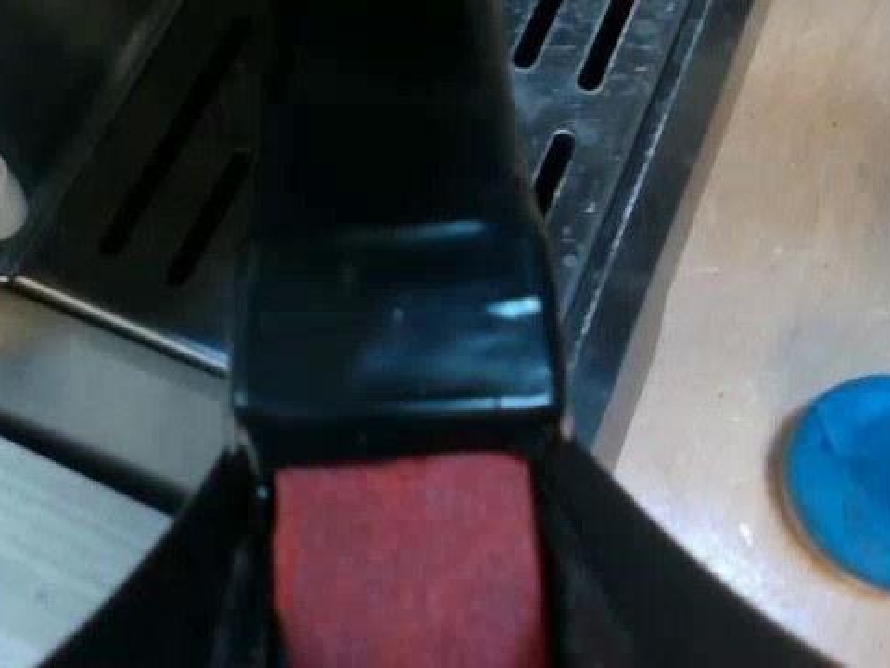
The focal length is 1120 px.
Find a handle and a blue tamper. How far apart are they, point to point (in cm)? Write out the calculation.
Handle: at (395, 244), depth ≈ 8.6 cm
Blue tamper: at (864, 483), depth ≈ 25.1 cm
Gap in the image plane ≈ 12.2 cm
Depth gap = 25.1 − 8.6 = 16.5 cm
Distance = √(gap in the image plane² + depth gap²) = √(12.2² + 16.5²) = 20.5 cm
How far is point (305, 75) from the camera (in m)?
0.094
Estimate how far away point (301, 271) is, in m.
0.085
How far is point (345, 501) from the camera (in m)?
0.080
